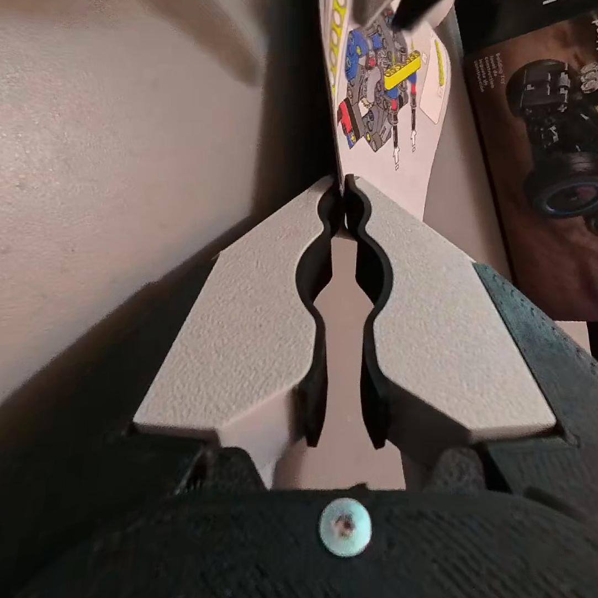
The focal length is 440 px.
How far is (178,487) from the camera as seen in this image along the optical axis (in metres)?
0.064

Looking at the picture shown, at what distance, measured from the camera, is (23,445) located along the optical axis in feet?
0.300

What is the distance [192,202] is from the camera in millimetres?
114

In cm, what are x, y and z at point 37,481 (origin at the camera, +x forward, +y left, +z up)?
(6.7, 3.3, -2.2)

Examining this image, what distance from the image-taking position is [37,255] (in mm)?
90

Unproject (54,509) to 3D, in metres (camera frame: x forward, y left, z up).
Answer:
(0.064, 0.029, -0.024)

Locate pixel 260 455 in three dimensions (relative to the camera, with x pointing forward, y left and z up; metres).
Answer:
(0.077, 0.005, -0.023)

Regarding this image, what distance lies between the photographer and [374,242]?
0.099m

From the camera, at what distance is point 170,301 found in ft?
0.291

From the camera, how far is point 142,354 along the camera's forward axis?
8.0 centimetres

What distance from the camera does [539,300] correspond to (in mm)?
298

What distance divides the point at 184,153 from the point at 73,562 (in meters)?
0.086

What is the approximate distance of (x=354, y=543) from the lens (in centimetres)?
5.7
